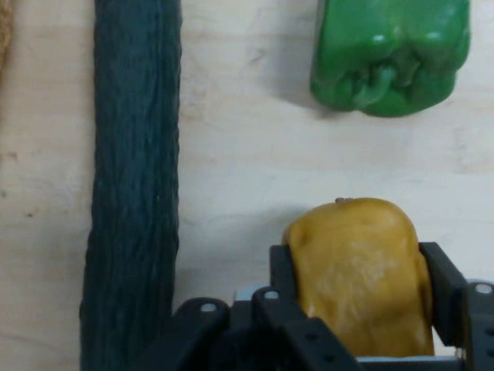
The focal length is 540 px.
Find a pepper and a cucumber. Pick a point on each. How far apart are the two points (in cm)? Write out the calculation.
Pepper: pixel (391, 51), depth ≈ 21.6 cm
Cucumber: pixel (132, 201), depth ≈ 22.2 cm
Gap across the image ≈ 11.9 cm
Depth gap = 22.2 − 21.6 = 0.6 cm
Distance = √(gap across the image² + depth gap²) = √(11.9² + 0.6²) = 11.9 cm
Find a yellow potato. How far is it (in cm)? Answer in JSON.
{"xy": [364, 269], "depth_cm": 16.9}
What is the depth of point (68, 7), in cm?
27.8
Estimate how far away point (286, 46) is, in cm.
27.8
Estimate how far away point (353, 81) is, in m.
0.237
